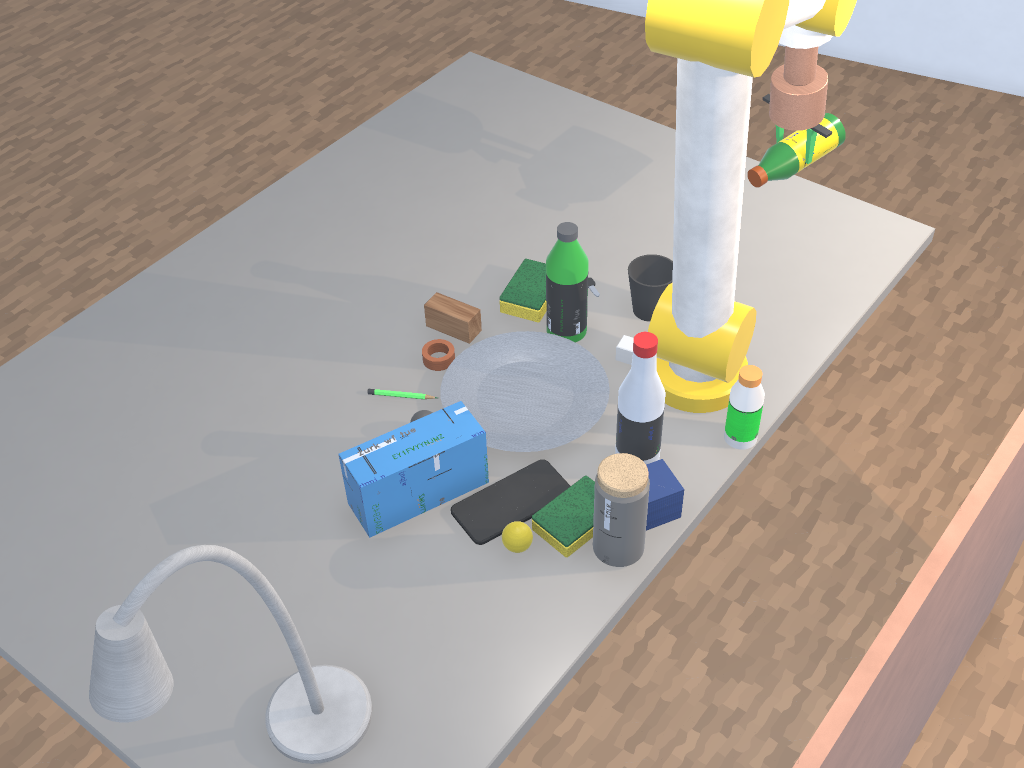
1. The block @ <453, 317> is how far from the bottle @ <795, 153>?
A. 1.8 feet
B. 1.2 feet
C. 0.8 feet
A
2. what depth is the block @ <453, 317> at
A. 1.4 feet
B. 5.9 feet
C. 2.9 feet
B
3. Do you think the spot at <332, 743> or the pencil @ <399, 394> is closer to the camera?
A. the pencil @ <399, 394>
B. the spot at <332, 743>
B
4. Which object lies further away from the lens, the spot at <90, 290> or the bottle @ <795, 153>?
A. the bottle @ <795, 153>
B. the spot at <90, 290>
B
